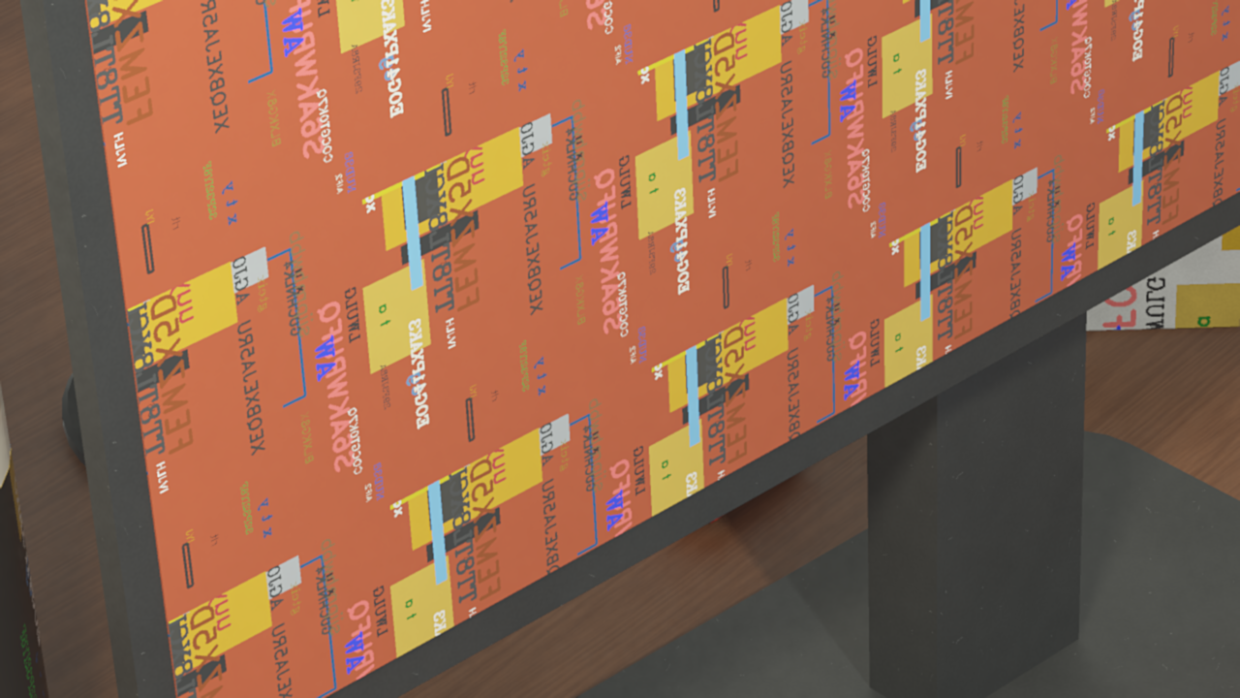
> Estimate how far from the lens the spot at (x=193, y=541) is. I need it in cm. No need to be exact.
~79 cm
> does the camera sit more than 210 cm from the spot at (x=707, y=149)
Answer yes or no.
No
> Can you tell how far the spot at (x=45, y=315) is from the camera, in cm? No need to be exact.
~124 cm
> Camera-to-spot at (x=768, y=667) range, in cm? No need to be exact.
~105 cm
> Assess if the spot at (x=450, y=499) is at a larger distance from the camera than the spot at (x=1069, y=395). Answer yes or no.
No
